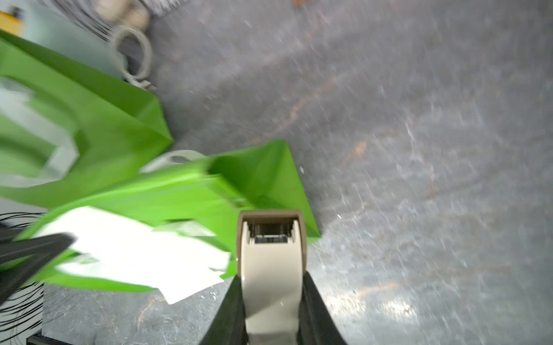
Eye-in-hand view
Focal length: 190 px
Give an estimate of the distance between the surface at (115, 192) and the green bag @ (185, 193).
=> about 4 cm
what is distance of the surface at (308, 129) to the camera
=> about 30 cm
Could you estimate how far the green bag @ (185, 193) is from the camera?
=> about 11 cm
